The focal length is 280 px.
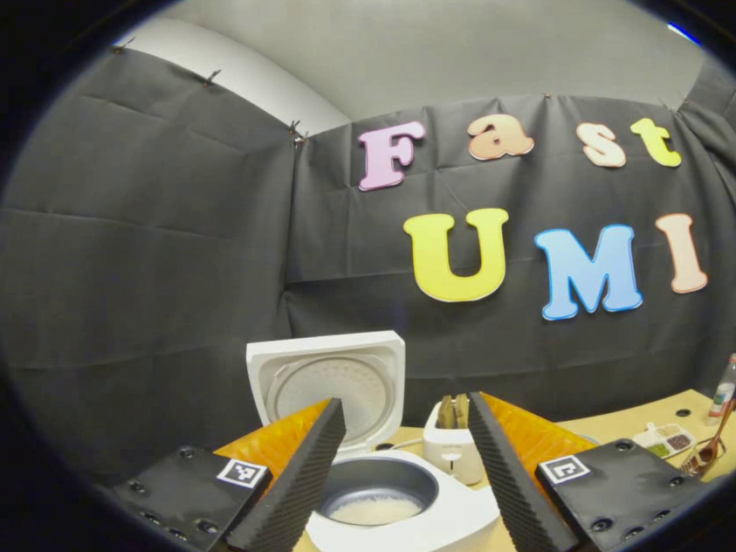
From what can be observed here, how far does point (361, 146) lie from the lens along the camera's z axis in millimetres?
738

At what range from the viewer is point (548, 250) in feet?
1.466

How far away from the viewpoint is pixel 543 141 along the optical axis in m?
0.452

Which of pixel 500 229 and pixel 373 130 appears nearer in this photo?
pixel 500 229

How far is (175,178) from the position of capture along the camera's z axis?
595 mm

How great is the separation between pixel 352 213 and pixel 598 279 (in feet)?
1.992

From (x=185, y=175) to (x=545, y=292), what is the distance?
0.949 meters

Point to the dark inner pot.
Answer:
(375,503)

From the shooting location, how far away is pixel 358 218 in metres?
0.704

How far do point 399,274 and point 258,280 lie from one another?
45.7 centimetres

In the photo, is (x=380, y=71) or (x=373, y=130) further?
(x=380, y=71)

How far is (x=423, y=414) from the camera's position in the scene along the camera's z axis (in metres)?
0.525

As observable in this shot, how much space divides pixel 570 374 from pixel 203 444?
891 millimetres

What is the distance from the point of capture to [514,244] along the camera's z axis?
482mm

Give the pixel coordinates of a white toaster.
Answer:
(452, 453)

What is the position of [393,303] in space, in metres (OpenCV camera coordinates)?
(0.056, 0.070, 0.615)

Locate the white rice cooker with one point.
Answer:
(400, 527)

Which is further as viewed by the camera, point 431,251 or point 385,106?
point 385,106

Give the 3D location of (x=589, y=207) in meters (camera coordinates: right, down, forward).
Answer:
(0.430, -0.157, 0.405)

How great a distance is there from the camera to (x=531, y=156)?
1.533 feet
